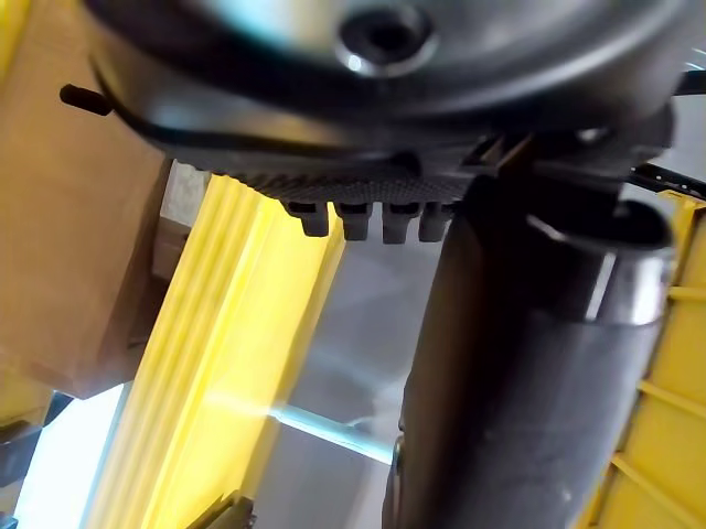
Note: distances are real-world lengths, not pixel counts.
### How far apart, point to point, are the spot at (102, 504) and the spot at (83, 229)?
About 15.4 inches apart.

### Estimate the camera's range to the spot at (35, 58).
Roughly 18.1 inches from the viewpoint.

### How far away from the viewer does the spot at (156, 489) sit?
9.5 inches.

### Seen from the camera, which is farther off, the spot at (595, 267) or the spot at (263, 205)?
The spot at (263, 205), it's more distant.

